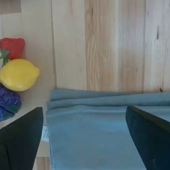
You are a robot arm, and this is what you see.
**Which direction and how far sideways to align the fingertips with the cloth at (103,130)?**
36 millimetres to the right.

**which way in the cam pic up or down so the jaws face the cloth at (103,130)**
Down.

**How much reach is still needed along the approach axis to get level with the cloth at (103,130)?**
86 millimetres.

